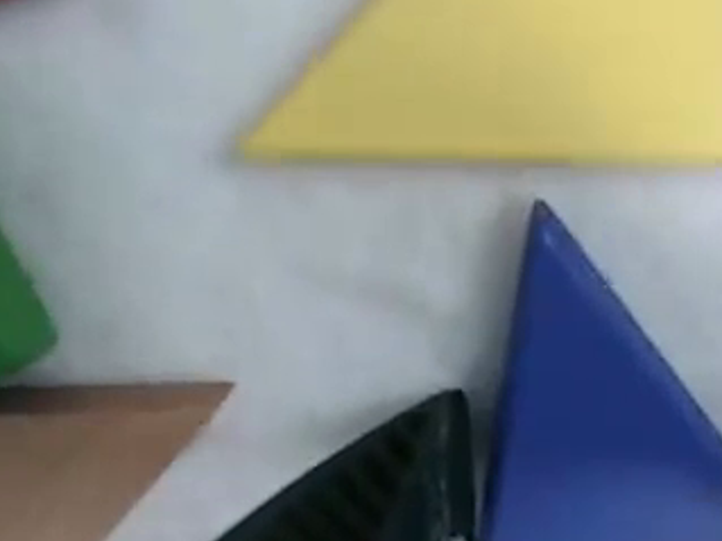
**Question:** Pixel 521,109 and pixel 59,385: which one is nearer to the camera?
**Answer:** pixel 521,109

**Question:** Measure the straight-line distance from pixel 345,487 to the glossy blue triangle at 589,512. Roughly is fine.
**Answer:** 3cm

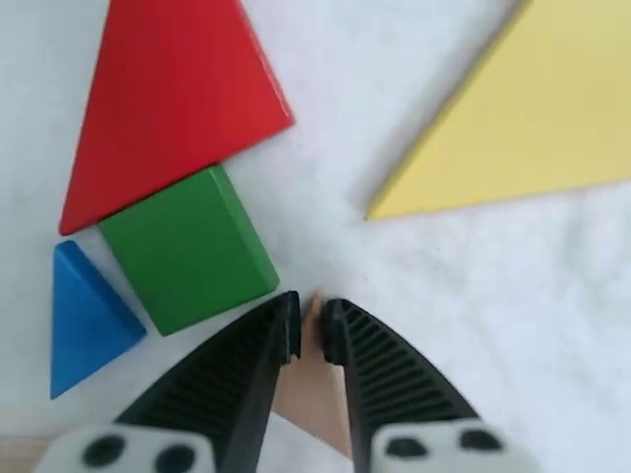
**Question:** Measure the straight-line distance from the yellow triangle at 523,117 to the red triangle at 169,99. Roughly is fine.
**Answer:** 8cm

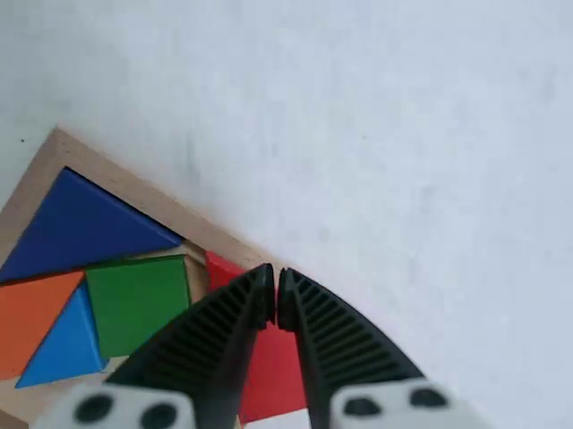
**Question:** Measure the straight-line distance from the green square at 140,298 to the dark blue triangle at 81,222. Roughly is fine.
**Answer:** 4cm

